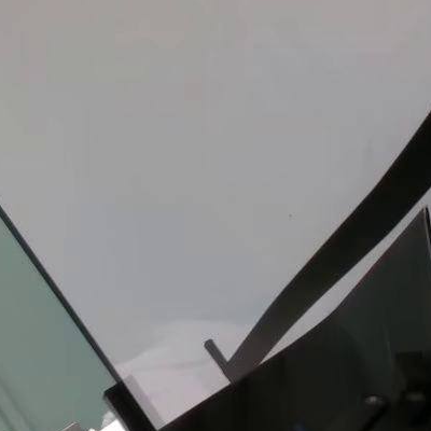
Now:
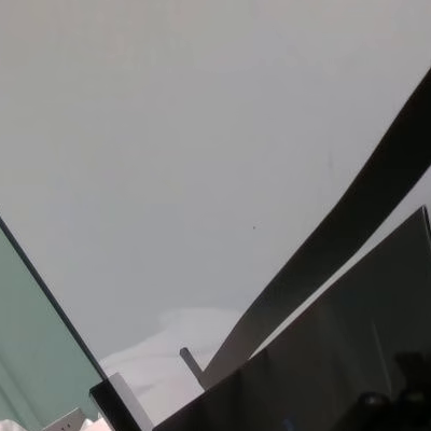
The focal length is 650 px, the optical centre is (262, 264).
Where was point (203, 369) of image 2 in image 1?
[227, 359]
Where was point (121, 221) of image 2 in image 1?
[150, 221]
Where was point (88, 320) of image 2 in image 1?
[106, 323]
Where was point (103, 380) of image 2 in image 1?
[117, 383]
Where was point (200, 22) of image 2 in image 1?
[246, 29]
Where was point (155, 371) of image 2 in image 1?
[176, 368]
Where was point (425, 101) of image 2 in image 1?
out of view
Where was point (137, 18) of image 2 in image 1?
[182, 28]
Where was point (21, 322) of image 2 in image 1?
[16, 338]
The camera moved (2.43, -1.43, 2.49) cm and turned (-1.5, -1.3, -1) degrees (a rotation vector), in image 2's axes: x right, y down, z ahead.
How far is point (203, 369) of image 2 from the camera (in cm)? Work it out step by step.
In image 1: (227, 359)
Lens distortion: small
Without the rotation = (227, 359) rotated by (1.5, 1.3, 1) degrees = (240, 341)
Shift in x = 240 - 203 = 37 px
Pixels from centre = 240 - 262 = -22 px
Depth = (focal length * move right - pixels from centre * move ahead) / shift = (650 * 2.43 - (-22) * 2.49) / 37 = (1579.5 - (-54.78)) / 37 = 1634.28 / 37 = 44.2 cm
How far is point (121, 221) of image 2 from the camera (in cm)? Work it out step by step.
In image 1: (150, 221)
Lens distortion: small
Without the rotation = (150, 221) rotated by (1.5, 1.3, 1) degrees = (166, 202)
Shift in x = 166 - 121 = 45 px
Pixels from centre = 166 - 262 = -96 px
Depth = (focal length * move right - pixels from centre * move ahead) / shift = (650 * 2.43 - (-96) * 2.49) / 45 = (1579.5 - (-239.04)) / 45 = 1818.54 / 45 = 40.4 cm
